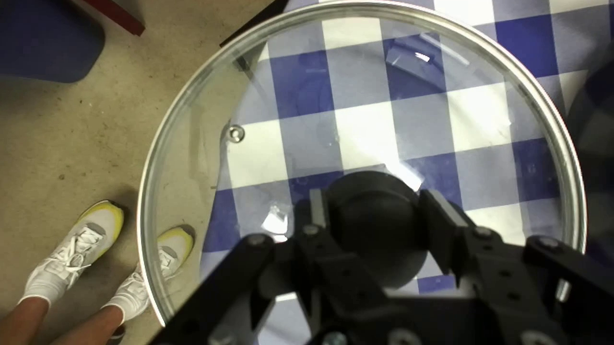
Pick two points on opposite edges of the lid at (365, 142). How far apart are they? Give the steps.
Physical size ≈ 23.2 cm
Endpoints: (142, 181), (555, 109)
Size in the image = √((555 - 142)² + (181 - 109)²) = 419 px
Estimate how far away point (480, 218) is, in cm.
25.2
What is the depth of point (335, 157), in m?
0.26
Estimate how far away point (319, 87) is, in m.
0.25
